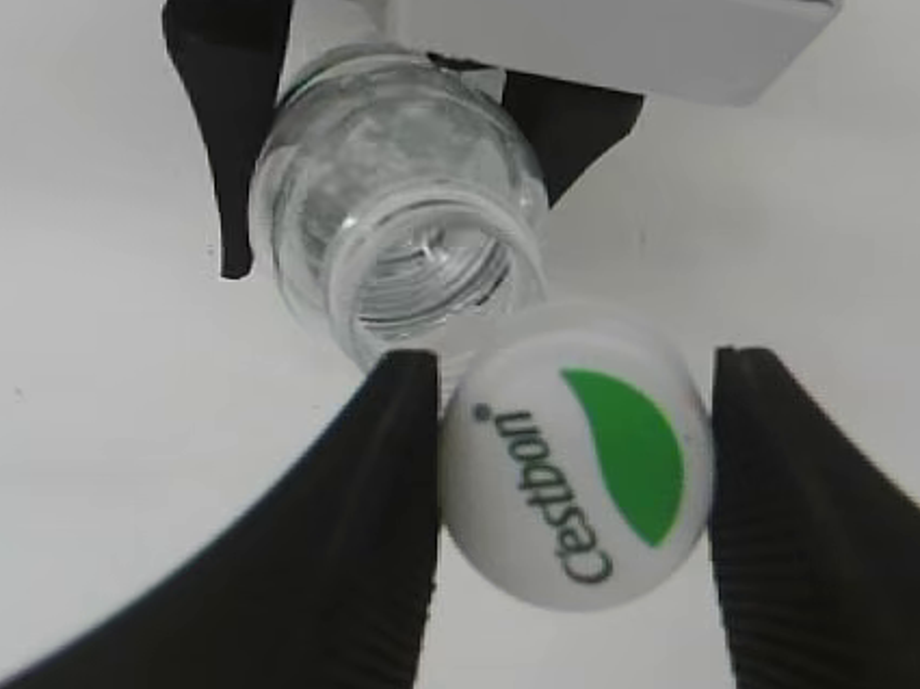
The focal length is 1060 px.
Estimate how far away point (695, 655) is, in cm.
36.0
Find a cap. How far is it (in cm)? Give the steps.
Position in the image: (579, 462)
Opposite edges: (576, 304), (576, 612)
Span in pixels = 612 - 304 = 308 px
Actual span ≈ 3.1 cm
Distance = focal length × actual span / span in pixels = 1060 × 3.1 / 308 = 10.7 cm
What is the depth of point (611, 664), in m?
0.353
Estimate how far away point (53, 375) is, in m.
0.298
